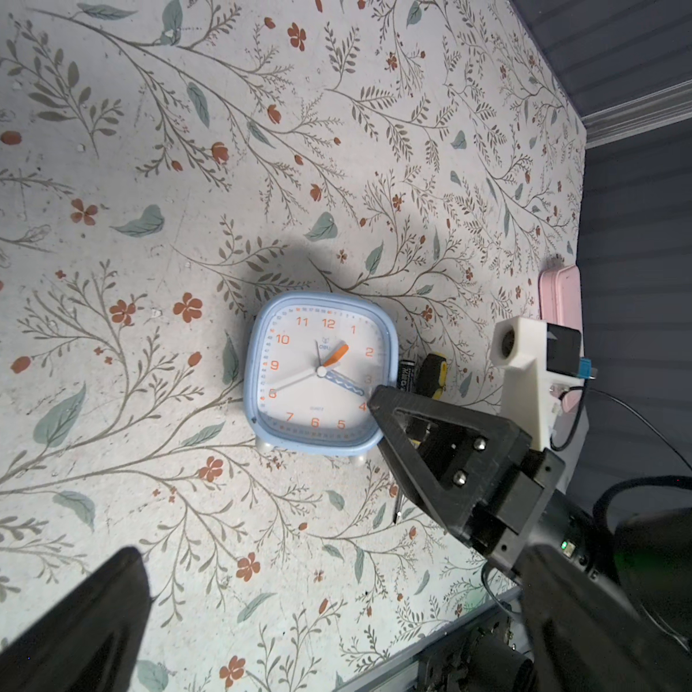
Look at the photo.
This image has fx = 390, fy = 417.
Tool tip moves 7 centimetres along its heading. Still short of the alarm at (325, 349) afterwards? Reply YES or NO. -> YES
